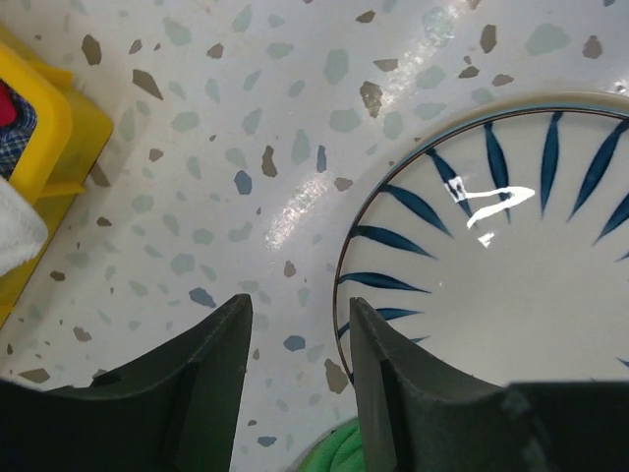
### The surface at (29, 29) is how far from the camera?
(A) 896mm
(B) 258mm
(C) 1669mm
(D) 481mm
B

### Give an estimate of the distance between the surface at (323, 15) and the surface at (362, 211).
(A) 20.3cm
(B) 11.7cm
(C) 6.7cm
B

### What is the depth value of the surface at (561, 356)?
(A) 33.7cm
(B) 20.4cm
B

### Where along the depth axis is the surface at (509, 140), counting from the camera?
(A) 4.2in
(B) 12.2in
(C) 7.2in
C

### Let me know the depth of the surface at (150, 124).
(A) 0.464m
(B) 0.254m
B

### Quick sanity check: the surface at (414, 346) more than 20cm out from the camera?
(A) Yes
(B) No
B

